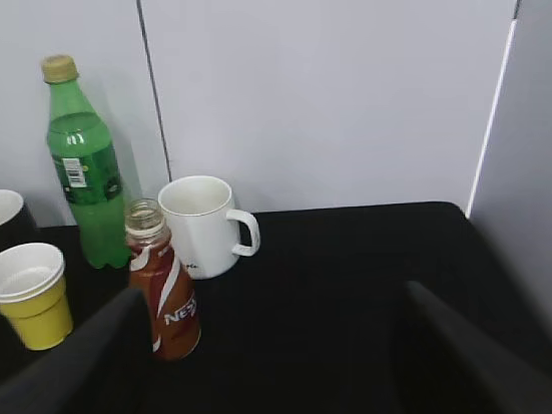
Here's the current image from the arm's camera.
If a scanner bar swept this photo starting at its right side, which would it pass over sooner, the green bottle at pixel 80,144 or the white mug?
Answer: the white mug
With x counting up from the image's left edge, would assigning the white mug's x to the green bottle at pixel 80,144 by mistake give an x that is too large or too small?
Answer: too large
